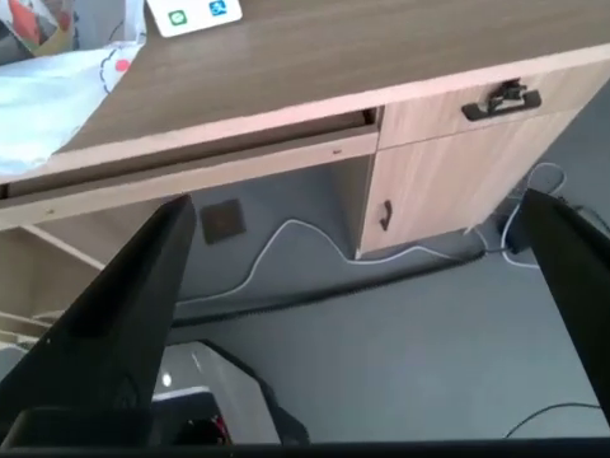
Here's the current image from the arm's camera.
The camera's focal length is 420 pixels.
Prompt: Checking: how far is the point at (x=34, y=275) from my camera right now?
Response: 0.964 m

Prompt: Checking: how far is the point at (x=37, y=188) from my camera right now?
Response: 0.508 m

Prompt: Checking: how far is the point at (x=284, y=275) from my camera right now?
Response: 1.108 m

